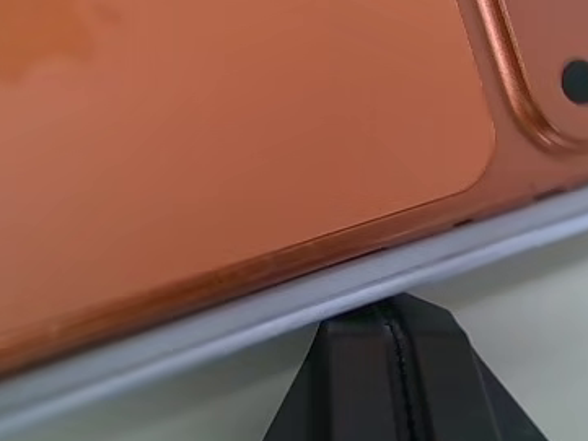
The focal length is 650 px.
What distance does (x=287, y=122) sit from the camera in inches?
3.14

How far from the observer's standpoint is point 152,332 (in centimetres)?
7.6

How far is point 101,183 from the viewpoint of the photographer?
75 millimetres

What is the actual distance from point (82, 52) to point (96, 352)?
35mm

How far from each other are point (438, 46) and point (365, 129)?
0.016 meters

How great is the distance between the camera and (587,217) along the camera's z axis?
0.096 meters

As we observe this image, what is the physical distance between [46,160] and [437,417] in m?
0.051

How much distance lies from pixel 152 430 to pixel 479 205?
5.3 cm

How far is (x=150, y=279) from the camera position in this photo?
74 mm

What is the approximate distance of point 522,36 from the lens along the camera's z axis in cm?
9.1

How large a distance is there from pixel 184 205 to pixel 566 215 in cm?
5.7

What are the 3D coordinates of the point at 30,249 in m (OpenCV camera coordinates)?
(-0.029, 0.003, 0.072)

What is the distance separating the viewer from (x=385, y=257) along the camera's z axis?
84 mm

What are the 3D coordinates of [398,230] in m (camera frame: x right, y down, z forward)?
(0.013, 0.001, 0.082)

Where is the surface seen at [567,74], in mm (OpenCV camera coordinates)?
(39, -21, 92)

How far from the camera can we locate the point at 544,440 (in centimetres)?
6.5

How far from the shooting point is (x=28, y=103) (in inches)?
2.97
